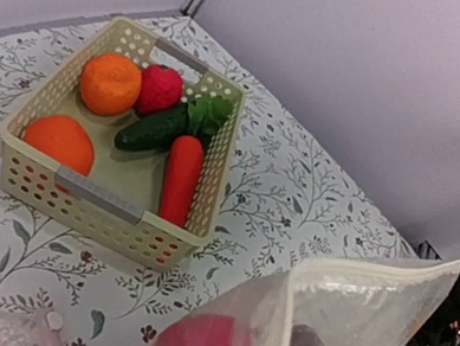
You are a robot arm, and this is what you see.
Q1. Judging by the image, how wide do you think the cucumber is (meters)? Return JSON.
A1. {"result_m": 0.041}

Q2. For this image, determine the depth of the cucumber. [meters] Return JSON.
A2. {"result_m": 0.456}

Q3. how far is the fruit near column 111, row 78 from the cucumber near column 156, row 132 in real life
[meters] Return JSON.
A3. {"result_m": 0.084}

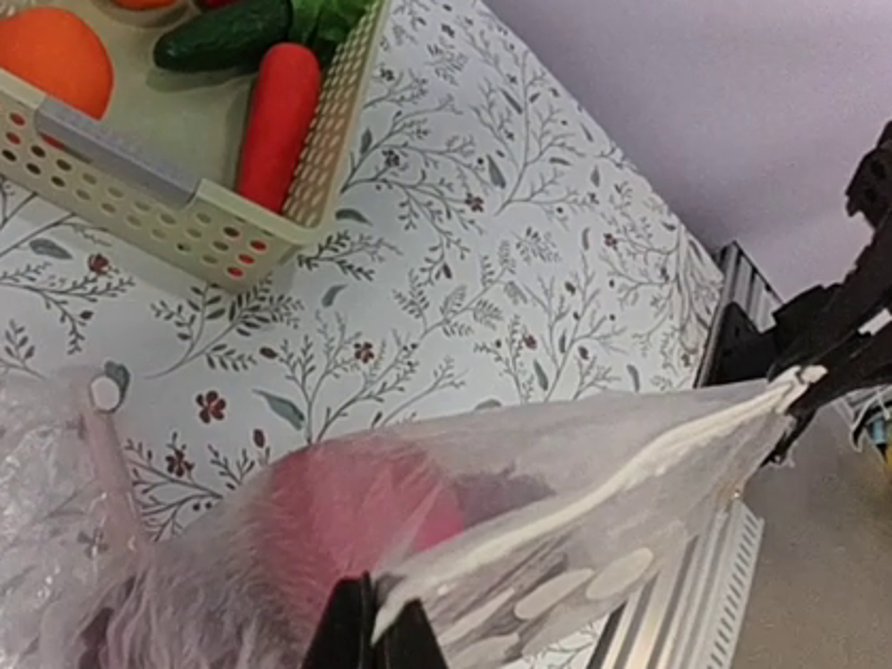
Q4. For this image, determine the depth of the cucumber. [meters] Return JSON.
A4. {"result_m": 0.443}

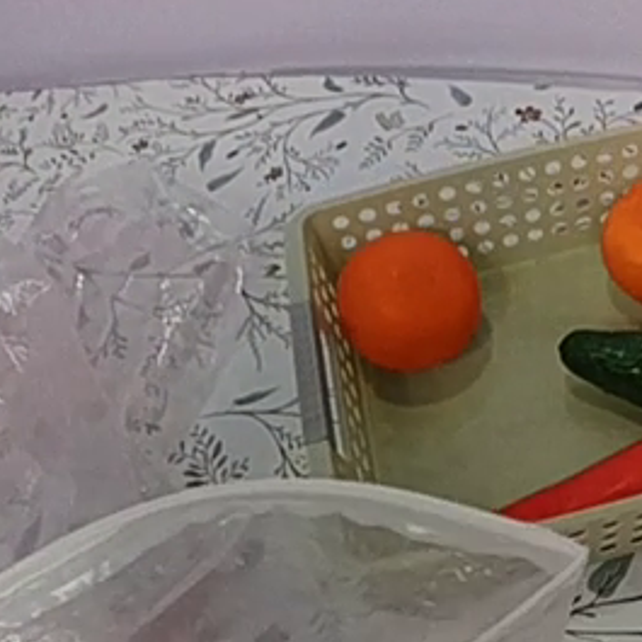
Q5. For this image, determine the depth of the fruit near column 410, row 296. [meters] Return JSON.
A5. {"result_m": 0.405}

